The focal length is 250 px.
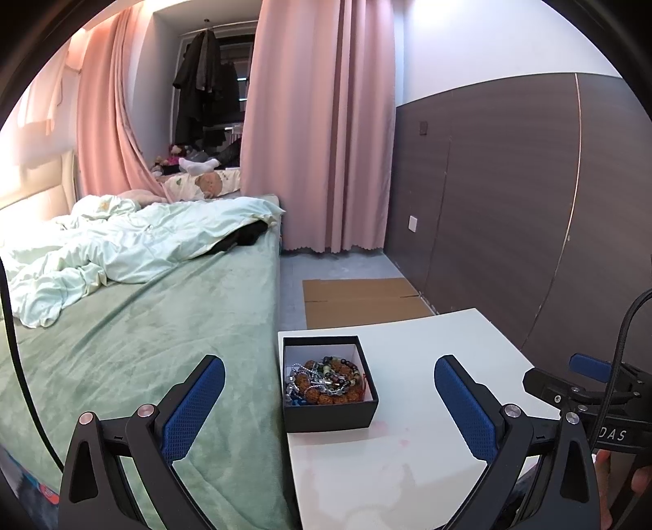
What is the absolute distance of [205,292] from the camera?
53.4 centimetres

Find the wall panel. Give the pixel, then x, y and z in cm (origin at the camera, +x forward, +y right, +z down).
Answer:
[509, 212], at (71.3, 66.5, -25.8)

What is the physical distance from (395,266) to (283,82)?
1.52m

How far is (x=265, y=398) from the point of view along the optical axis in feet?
1.02

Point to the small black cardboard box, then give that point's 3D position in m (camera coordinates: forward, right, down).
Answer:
(328, 416), at (0.248, 0.001, 0.146)

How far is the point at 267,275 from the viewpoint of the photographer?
2.086ft

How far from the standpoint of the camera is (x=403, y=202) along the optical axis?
1.59 meters

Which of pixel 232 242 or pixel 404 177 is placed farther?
pixel 404 177

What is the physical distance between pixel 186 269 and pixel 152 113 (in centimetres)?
206.9

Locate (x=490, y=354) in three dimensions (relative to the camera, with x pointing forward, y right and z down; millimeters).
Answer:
(382, 302, 131)

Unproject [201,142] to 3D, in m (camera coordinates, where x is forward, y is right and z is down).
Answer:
(2.314, -1.470, -1.633)

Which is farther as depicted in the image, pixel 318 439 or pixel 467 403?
pixel 318 439

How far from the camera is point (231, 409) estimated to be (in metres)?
0.28

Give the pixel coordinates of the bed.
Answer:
[135, 334]

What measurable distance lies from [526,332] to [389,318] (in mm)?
687

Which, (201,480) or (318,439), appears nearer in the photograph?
(201,480)

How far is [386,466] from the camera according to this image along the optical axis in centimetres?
22.3

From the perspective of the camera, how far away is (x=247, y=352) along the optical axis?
383 mm

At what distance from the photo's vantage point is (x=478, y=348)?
1.302 feet

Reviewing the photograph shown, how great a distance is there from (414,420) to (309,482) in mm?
155

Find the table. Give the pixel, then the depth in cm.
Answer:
[408, 457], 23.2 cm
